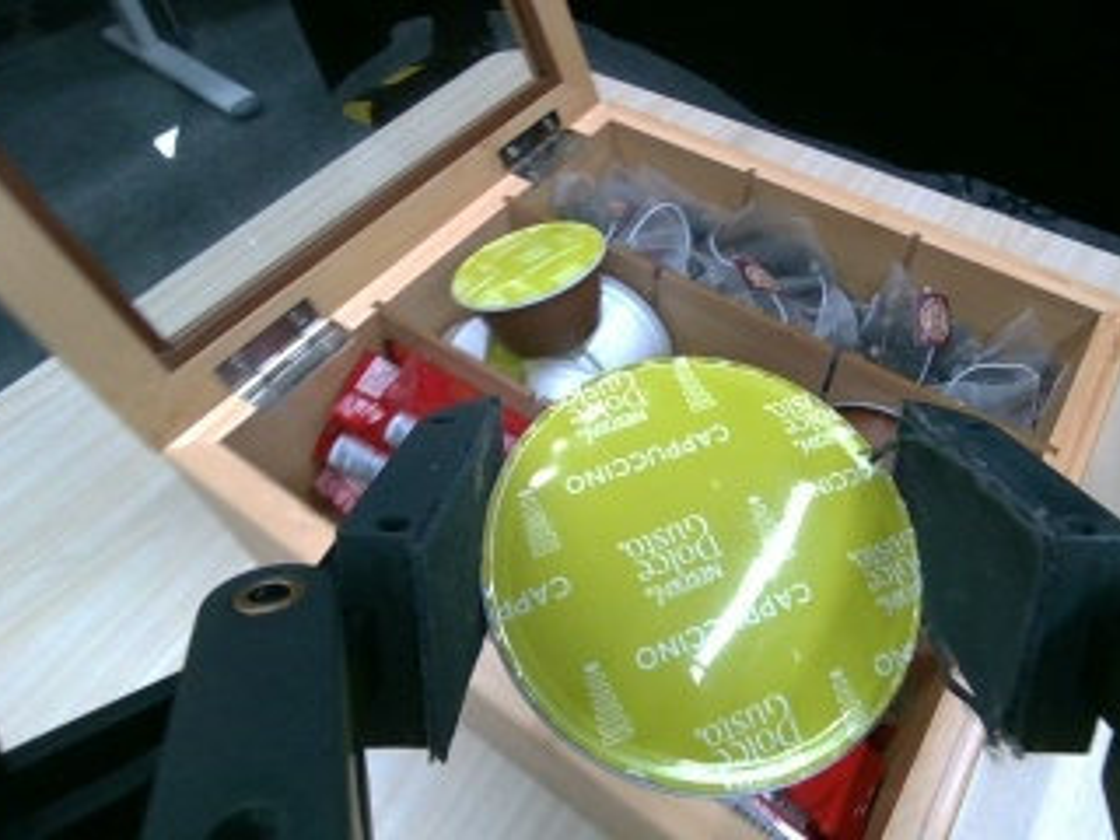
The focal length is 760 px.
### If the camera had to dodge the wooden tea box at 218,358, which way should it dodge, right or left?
right

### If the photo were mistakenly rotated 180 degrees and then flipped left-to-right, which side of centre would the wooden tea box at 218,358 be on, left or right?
left

